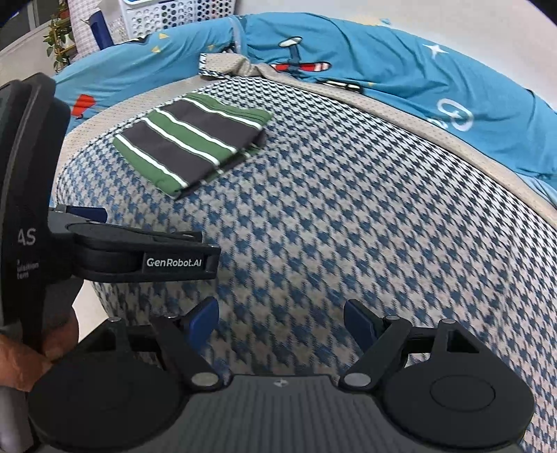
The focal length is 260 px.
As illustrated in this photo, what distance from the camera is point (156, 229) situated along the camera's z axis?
0.866ft

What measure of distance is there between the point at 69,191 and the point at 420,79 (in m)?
0.644

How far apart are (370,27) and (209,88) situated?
38.2 cm

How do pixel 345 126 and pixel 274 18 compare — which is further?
pixel 274 18

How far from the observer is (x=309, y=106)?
0.436 meters

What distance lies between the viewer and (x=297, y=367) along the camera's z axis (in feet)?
0.604

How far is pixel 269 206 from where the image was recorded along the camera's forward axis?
11.36 inches

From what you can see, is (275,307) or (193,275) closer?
(193,275)

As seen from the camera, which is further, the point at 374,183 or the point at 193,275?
the point at 374,183

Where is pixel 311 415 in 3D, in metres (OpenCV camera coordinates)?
(0.006, 0.036, 0.046)

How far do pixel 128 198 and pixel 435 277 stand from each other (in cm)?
37.2

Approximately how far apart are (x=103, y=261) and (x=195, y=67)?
2.095 feet

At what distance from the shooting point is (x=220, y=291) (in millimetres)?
224

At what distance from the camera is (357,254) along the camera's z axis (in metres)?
0.251

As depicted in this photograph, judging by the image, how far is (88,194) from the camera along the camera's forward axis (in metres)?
0.303

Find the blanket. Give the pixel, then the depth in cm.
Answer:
(348, 208), 28.8 cm

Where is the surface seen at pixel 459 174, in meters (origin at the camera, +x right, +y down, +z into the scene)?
(0.277, -0.106, 0.323)

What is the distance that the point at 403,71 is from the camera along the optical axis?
370 millimetres
